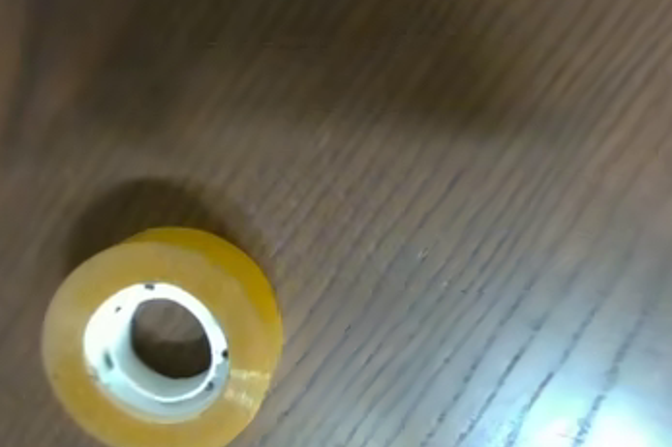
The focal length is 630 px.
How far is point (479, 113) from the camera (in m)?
0.155
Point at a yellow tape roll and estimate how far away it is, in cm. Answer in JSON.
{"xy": [163, 417], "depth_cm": 15.6}
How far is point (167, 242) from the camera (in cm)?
14.5
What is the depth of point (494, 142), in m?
0.157
